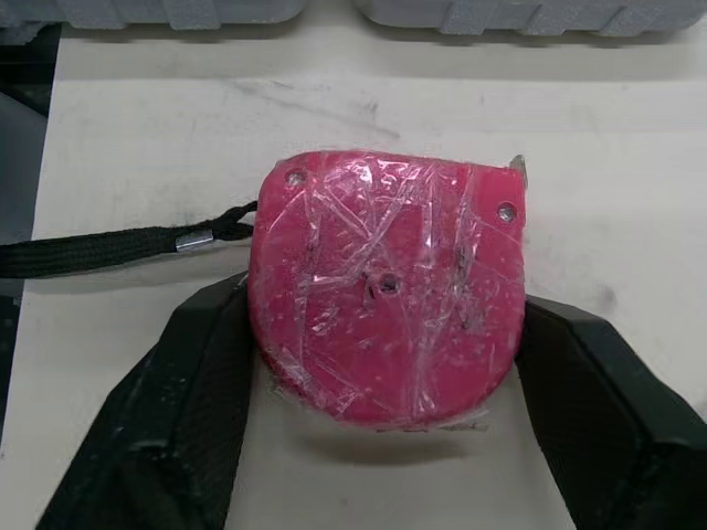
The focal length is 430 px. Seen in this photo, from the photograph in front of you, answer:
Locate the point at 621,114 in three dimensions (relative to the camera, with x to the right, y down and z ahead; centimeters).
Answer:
(7.9, -4.6, 12.6)

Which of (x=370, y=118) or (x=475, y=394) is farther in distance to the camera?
(x=370, y=118)

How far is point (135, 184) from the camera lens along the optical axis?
10.3 cm

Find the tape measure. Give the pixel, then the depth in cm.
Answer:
[386,287], 8.1 cm

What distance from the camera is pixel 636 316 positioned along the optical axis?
0.11 metres

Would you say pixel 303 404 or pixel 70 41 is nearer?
pixel 303 404

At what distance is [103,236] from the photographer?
0.323 feet

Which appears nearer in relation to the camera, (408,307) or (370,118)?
(408,307)

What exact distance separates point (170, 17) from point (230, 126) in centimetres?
3.2

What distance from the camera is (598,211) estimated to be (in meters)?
0.12

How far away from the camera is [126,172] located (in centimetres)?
10.3

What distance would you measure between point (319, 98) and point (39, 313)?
3.33 inches

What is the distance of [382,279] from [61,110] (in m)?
0.09

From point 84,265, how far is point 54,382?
0.03 metres

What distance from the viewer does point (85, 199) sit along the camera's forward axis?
0.327 ft

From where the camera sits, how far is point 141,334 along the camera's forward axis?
93mm

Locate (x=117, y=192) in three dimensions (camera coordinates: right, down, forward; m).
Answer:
(-0.057, -0.018, 0.101)

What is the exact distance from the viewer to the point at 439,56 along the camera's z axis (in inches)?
4.88
